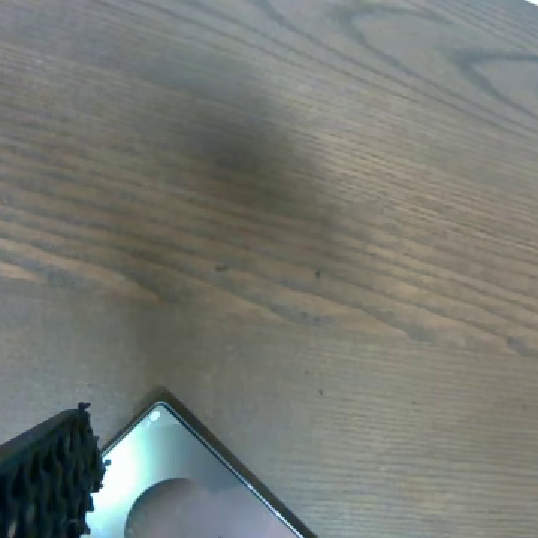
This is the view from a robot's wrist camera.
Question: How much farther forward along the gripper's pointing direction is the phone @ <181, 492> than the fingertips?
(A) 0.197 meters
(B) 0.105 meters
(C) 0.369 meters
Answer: (B)

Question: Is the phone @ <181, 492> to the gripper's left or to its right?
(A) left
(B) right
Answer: (A)

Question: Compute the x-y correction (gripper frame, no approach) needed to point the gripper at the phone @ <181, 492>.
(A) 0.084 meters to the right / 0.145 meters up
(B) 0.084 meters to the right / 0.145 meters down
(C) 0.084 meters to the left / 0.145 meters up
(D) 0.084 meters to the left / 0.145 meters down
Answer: (D)

